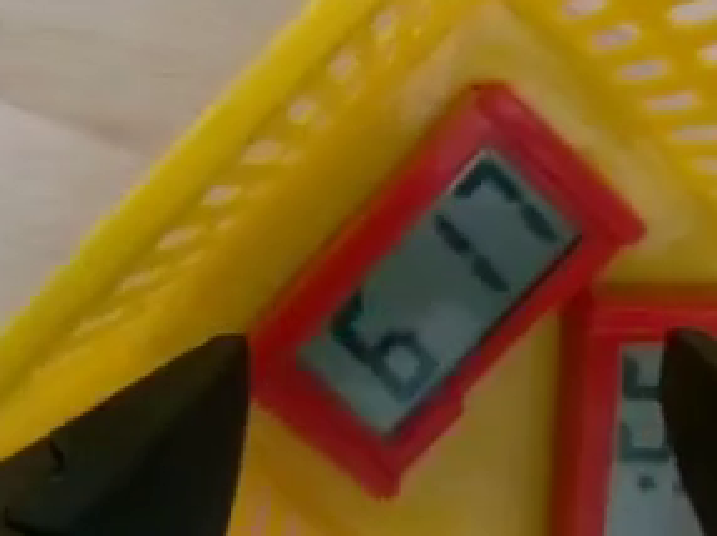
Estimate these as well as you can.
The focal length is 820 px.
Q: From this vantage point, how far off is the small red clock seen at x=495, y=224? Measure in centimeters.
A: Roughly 12.8 centimeters.
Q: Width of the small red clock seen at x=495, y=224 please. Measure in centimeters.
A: Roughly 3.2 centimeters.
